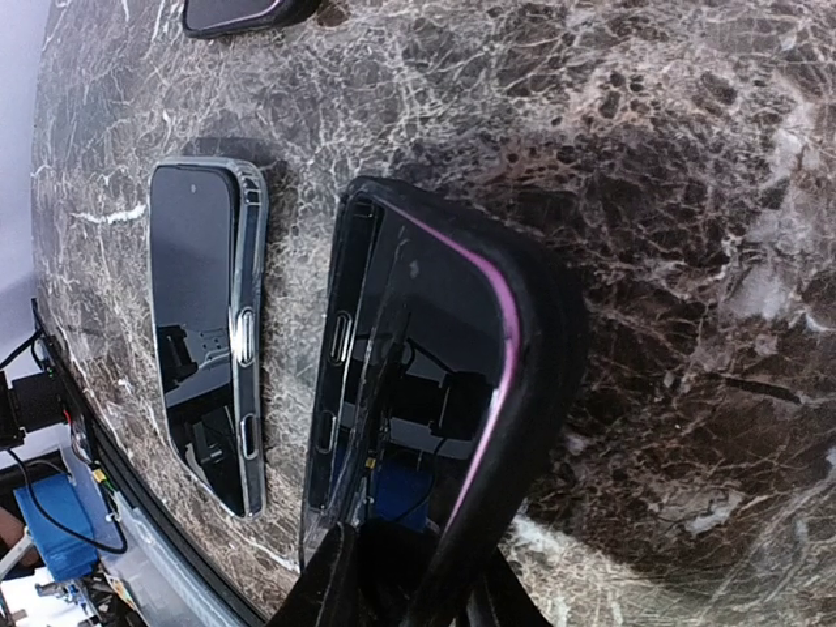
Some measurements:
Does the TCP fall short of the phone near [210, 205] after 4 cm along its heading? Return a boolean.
true
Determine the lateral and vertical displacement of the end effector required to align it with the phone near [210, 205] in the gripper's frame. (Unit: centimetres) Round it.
Shift 6 cm left and 6 cm up.
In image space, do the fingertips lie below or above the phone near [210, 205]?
The fingertips appear below the phone near [210, 205] in the image.
